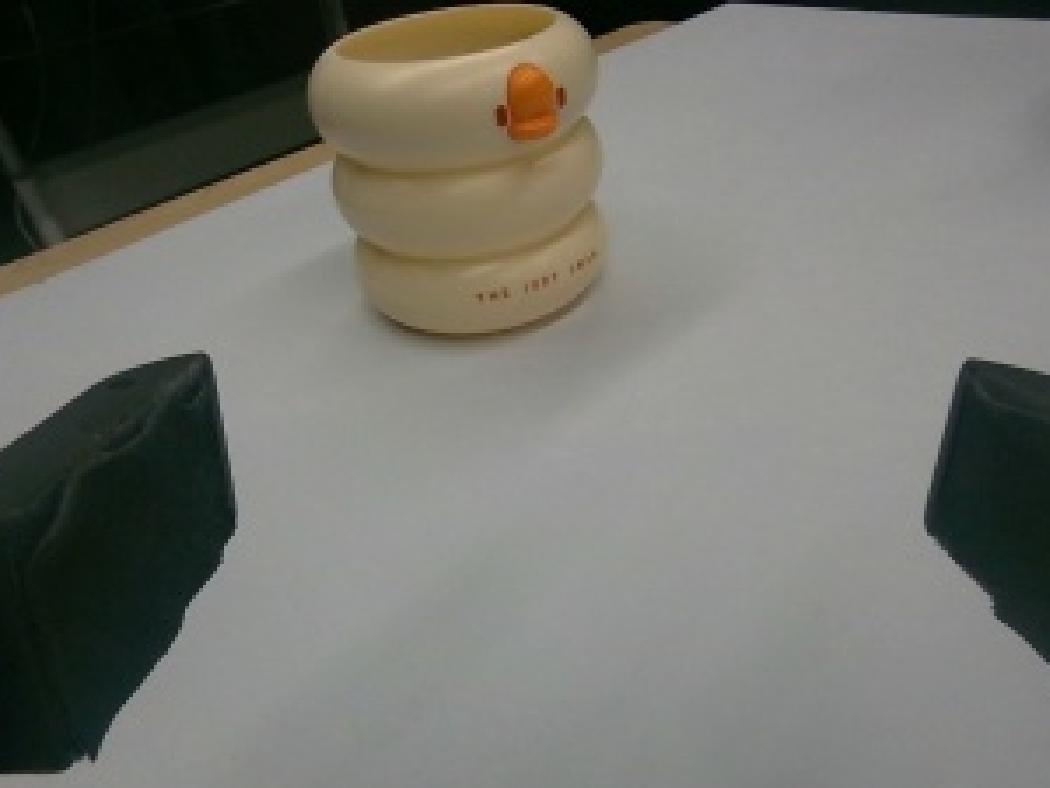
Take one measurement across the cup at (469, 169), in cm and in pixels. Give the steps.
Real size ≈ 9.5 cm
Opposite edges: (333, 176), (599, 164)
Apparent size = sqrt((599 - 333)^2 + (176 - 164)^2) = 266 px
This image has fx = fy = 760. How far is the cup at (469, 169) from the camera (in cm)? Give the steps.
Distance from the camera = focal length * real size / apparent size = 760 * 9.5 / 266 = 27.1 cm
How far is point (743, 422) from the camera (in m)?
0.237
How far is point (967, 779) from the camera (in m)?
0.147
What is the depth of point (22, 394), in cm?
29.9
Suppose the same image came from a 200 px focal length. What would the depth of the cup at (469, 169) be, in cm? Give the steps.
Distance from the camera = focal length * real size / apparent size = 200 * 9.5 / 266 = 7.1 cm
